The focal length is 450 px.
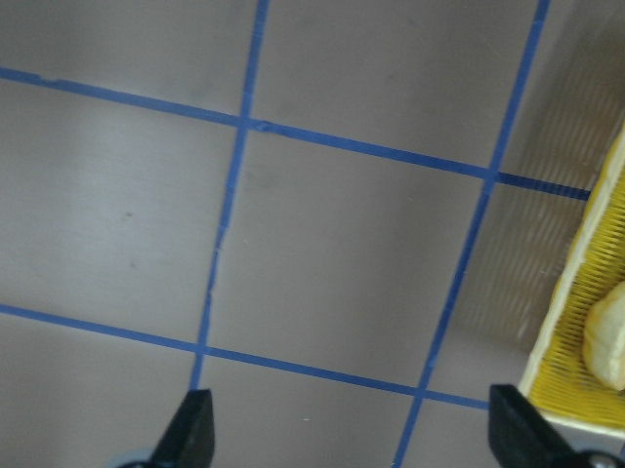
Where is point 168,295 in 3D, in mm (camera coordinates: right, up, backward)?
(-150, -64, -466)

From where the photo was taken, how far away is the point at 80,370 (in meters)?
0.490

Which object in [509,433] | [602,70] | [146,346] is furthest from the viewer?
[146,346]

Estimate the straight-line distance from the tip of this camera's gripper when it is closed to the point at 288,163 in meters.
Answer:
0.299

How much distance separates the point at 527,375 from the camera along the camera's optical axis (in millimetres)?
400

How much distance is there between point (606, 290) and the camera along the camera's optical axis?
1.454ft

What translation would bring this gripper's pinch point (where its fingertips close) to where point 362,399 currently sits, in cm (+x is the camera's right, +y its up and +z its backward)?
(4.0, -12.1, -33.0)

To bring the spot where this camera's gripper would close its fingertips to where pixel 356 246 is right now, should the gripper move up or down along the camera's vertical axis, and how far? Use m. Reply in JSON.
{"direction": "up", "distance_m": 0.046}

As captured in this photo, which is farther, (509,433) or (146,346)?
(146,346)

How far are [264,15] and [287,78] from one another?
56mm

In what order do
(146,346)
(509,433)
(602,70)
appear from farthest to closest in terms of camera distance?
(146,346)
(602,70)
(509,433)

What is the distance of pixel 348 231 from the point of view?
1.457 ft

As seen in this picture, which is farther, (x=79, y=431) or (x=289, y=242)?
(x=79, y=431)

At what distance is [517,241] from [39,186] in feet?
1.534

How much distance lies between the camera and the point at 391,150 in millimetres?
423

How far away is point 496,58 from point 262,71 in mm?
209

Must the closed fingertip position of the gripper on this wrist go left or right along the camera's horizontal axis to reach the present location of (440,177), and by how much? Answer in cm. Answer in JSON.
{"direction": "right", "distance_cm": 10.8}

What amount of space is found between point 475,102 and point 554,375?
0.274m

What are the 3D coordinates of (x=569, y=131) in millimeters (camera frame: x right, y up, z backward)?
(234, 95, -416)

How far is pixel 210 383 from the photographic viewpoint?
0.491 m

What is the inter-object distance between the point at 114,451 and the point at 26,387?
0.121 m

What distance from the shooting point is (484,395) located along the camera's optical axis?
0.486 meters

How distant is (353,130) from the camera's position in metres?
0.420

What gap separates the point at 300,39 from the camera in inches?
15.81

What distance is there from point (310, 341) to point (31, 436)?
1.121ft

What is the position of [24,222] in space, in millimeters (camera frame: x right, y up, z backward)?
(-288, 11, -450)

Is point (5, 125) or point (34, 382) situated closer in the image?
point (5, 125)
